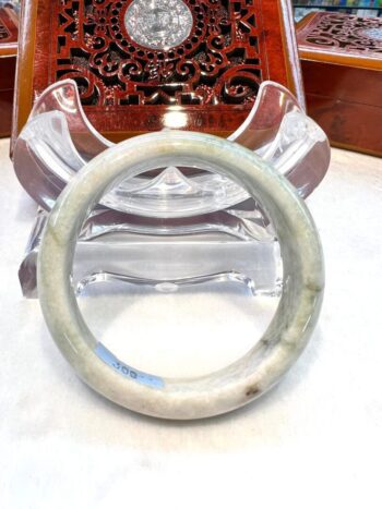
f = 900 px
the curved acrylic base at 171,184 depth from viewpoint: 28 centimeters
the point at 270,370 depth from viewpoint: 22 centimeters
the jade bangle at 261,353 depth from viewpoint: 23 centimeters
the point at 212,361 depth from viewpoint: 25 centimeters
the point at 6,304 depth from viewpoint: 27 centimeters
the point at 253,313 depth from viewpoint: 26 centimeters
